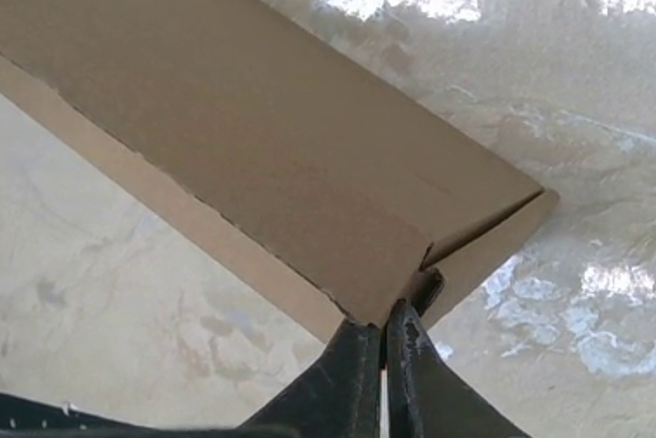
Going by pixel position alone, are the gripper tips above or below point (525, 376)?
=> above
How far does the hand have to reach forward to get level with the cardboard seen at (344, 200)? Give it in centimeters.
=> 2.7
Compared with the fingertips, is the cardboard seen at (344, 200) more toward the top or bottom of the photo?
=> top
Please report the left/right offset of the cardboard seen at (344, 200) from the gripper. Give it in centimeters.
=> left by 0.9
